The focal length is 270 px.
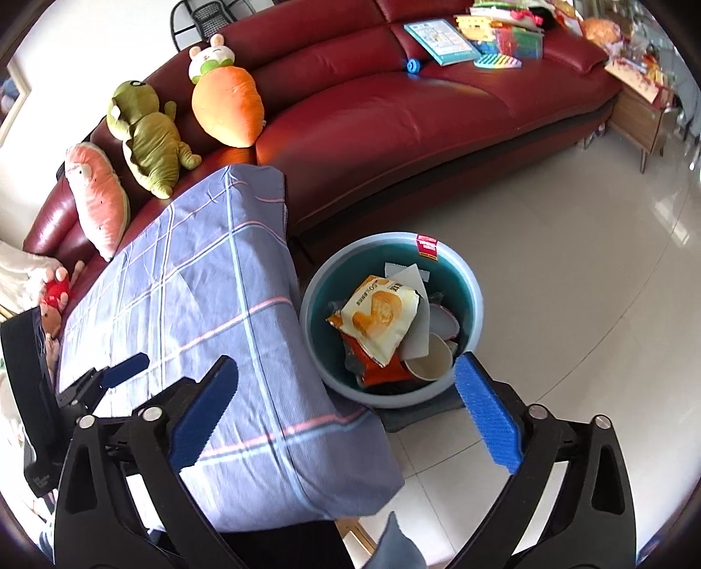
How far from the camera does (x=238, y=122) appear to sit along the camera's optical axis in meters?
0.72

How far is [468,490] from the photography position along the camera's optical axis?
46.5 centimetres

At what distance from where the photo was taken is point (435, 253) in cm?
35.1

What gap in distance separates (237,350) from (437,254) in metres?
0.28

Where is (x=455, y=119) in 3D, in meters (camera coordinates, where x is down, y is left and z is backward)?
(-0.405, -0.271, -0.543)

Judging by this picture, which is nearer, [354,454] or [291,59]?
[354,454]

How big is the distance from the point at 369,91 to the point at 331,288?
65.6 centimetres

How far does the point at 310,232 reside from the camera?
66.3 centimetres

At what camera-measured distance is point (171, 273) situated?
15.79 inches

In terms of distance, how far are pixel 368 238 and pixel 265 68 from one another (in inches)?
34.93

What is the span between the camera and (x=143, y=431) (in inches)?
2.01

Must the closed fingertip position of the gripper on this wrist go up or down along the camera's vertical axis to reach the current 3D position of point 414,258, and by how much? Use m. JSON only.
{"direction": "up", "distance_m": 0.071}

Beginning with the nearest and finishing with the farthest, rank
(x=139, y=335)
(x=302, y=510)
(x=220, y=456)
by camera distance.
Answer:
(x=302, y=510) < (x=220, y=456) < (x=139, y=335)

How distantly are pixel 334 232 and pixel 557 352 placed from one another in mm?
708

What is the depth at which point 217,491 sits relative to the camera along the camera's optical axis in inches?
7.86

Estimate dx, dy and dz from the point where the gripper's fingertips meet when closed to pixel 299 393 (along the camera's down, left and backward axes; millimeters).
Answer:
(70, 46, -111)

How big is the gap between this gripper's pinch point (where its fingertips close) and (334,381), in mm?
182

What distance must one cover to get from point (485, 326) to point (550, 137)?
0.74 m

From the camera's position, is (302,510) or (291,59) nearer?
(302,510)

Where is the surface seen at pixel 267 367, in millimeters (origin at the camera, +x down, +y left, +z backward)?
(89, 82, -262)

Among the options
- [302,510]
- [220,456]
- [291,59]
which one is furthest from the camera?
[291,59]

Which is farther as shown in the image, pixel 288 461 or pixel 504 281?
pixel 504 281

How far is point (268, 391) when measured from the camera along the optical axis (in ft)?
0.81

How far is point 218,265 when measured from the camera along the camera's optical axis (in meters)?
0.37

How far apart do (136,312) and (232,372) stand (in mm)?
448

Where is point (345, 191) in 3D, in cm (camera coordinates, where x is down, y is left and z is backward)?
(-20.3, 0.4, -58.2)

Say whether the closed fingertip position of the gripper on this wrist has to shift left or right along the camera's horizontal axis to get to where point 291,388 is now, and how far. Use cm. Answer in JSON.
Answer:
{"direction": "left", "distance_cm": 5.5}
